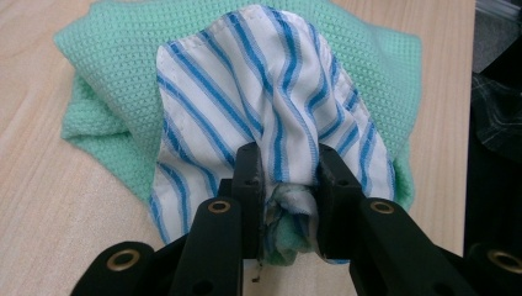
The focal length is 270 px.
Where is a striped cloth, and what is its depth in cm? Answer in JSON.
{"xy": [256, 84], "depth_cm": 9.0}
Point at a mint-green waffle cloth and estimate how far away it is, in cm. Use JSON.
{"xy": [110, 43], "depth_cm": 9.4}
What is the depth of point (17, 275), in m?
0.11
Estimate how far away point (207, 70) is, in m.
0.10
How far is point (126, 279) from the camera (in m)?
0.05
